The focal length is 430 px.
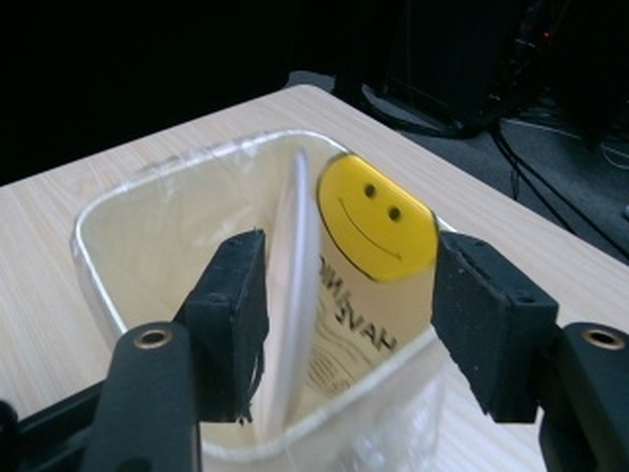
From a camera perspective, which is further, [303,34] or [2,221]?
[303,34]

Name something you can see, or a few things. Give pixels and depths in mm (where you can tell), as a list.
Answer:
- bin (134,236): 241 mm
- plate (291,286)
- smiley card (376,215): 249 mm

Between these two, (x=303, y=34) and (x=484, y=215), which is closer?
(x=484, y=215)

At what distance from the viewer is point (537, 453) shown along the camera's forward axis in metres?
0.283

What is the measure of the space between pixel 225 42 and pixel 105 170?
96.7cm

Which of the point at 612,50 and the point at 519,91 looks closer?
the point at 612,50

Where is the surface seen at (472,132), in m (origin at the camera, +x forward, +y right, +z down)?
(1.758, 0.653, -0.426)

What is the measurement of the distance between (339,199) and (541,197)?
149.6cm

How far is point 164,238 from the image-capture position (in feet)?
0.839

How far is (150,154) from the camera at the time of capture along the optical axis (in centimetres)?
49.1

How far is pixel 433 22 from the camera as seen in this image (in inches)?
62.65

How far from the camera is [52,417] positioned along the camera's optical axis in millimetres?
61

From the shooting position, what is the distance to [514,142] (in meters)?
1.777

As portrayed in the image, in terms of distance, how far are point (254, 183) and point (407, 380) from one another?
0.503 feet

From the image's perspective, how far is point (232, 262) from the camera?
0.276ft

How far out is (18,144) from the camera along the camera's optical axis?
3.388 ft

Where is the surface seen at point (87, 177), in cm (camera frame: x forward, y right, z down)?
(45.4, -24.2, -6.2)

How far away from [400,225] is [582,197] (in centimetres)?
160.6
